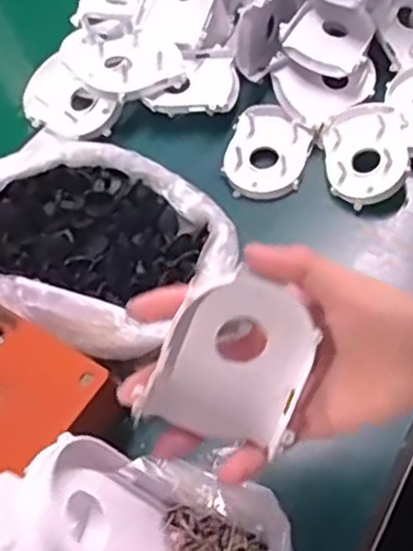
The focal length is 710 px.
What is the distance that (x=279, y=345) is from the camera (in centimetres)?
33.0

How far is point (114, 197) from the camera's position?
55.1 cm

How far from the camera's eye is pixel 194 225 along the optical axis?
1.732 ft

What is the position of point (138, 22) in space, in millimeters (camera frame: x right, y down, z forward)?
(-58, -219, 613)

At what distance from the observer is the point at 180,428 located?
34.3 cm

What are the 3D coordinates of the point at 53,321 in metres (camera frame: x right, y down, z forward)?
(-0.091, 0.026, 0.463)

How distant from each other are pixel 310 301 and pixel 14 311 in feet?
0.72

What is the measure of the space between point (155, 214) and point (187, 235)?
0.04m

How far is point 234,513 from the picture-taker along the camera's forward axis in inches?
15.54

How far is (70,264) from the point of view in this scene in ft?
1.70

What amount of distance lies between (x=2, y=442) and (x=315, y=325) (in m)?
0.19

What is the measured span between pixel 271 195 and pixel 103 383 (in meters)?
0.20

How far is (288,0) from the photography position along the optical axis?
609mm

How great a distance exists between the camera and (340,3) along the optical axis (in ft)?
1.81

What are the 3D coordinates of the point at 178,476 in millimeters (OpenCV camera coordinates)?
(-13, 107, 404)

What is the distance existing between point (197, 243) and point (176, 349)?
0.21 m

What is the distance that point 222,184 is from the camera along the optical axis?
0.57 meters

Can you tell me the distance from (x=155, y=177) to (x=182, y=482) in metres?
0.24
